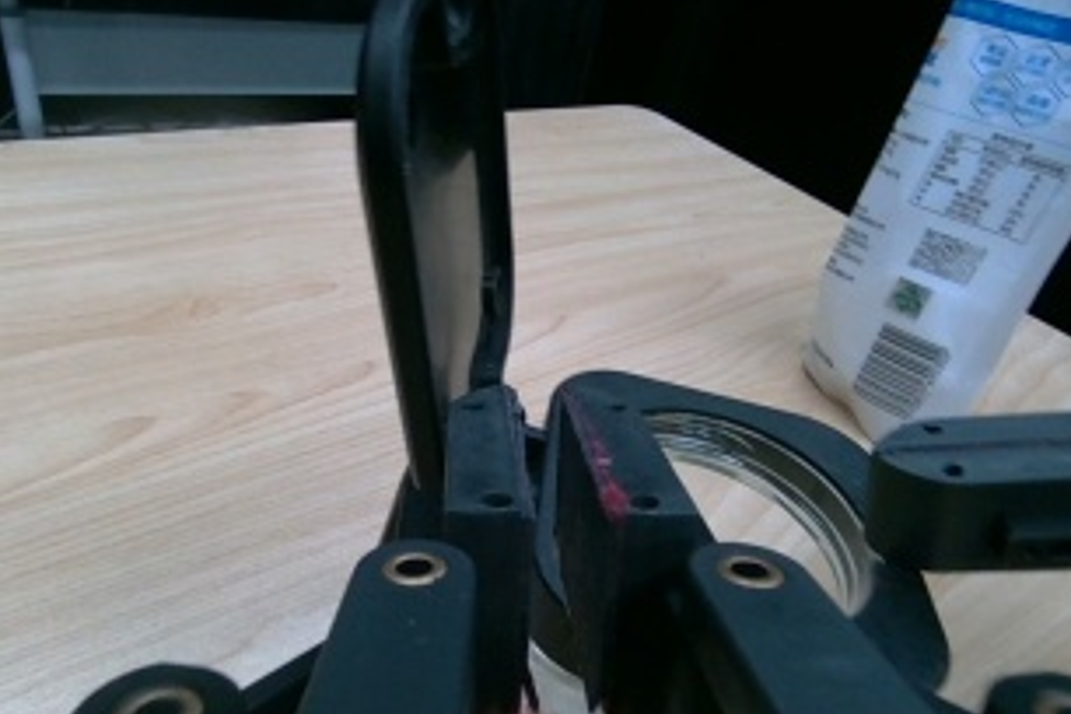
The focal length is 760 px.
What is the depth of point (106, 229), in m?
0.339
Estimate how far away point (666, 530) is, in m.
0.075
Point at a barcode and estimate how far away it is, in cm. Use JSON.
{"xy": [901, 365], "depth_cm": 29.2}
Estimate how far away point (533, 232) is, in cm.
40.5
